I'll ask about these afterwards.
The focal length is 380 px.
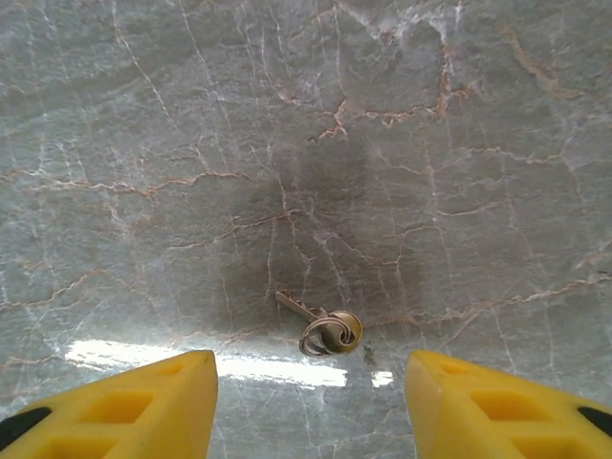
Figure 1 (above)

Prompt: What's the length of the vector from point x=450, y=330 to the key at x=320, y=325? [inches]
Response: 1.7

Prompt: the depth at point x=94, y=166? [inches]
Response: 4.5

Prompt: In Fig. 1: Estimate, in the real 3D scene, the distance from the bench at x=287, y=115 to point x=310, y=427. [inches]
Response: 4.0

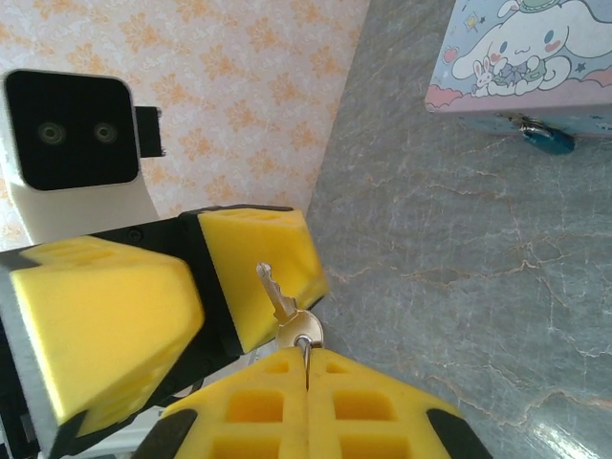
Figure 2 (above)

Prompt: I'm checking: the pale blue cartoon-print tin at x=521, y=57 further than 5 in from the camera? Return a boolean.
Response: true

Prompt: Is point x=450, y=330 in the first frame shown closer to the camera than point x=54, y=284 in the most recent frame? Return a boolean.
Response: false

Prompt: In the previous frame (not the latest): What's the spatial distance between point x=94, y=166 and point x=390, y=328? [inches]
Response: 4.2

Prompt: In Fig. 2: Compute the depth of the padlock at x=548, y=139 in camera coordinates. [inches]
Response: 11.0

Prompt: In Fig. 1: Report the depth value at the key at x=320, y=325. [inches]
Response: 4.6

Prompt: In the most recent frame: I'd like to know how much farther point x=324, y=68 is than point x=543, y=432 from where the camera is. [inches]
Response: 17.5

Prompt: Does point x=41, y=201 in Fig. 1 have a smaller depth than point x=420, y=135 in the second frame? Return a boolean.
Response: true

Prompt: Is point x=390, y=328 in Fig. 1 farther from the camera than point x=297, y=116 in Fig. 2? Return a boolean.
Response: false

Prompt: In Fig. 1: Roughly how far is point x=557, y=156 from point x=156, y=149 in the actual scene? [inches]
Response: 4.8

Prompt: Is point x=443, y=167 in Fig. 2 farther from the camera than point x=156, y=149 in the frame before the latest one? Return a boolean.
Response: true

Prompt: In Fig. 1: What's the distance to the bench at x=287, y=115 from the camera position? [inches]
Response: 4.4

